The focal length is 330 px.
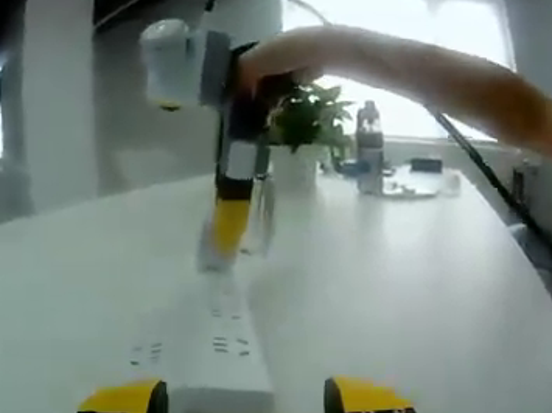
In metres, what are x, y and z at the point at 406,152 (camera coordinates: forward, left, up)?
(2.197, -0.932, 0.389)

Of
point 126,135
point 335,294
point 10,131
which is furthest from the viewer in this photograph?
point 126,135

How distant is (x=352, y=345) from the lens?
0.223 m

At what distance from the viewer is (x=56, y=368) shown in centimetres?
17.7

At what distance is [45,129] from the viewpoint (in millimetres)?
1987

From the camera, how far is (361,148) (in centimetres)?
82.7

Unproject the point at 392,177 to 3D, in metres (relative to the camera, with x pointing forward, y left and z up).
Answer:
(1.084, -0.402, 0.103)

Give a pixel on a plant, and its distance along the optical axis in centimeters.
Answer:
(310, 120), 92.2 centimeters

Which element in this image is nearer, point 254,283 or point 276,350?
point 276,350

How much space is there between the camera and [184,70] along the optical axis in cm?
23.2

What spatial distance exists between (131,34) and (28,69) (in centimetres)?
120.2

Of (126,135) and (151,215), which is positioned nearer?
(151,215)

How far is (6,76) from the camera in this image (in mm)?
1848

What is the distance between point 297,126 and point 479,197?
1.864 feet

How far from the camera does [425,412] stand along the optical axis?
14.8cm

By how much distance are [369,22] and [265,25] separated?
0.782m

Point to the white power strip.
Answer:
[221,360]

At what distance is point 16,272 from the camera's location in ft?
1.153

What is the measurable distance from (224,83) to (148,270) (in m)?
0.240

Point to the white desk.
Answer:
(442, 306)
